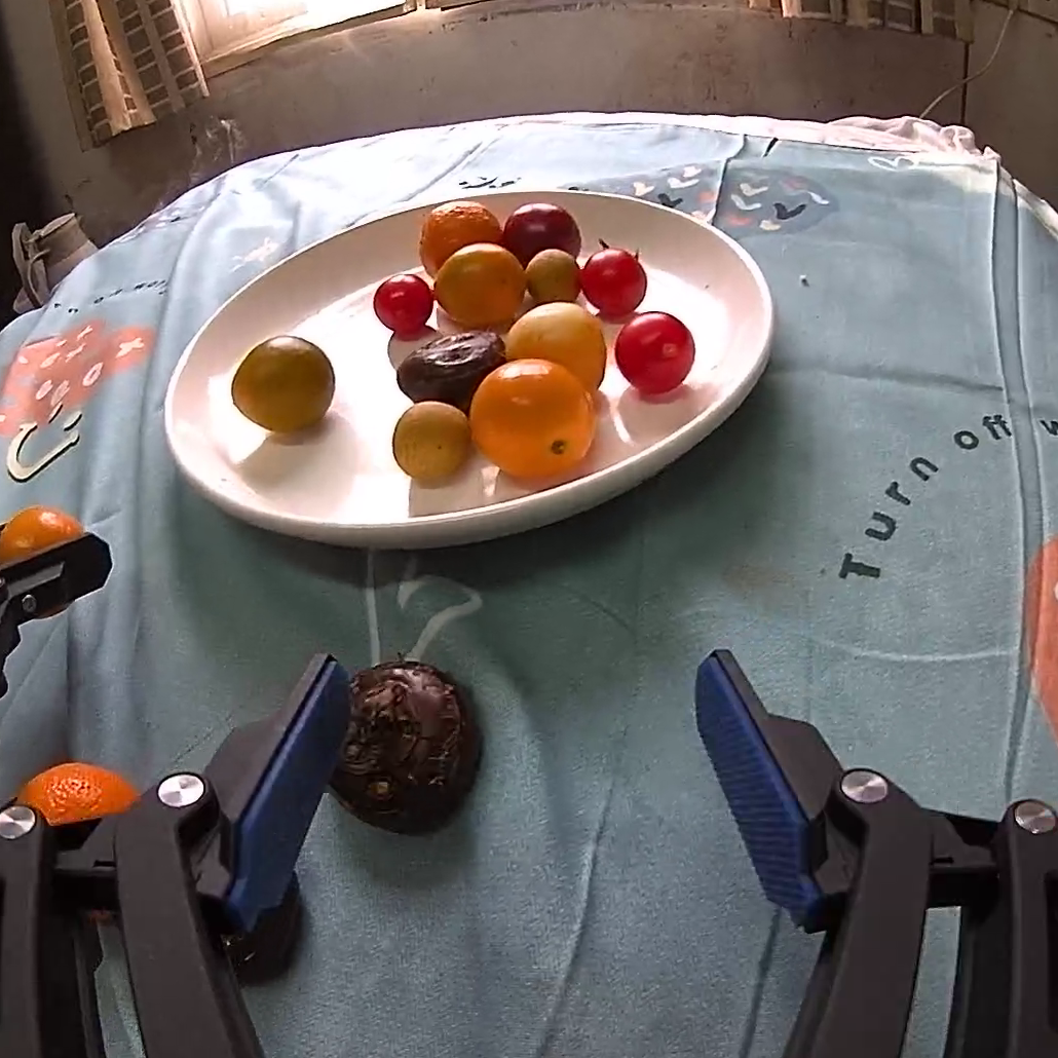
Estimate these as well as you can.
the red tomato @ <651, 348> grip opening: 0.029 m
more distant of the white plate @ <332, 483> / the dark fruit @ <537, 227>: the dark fruit
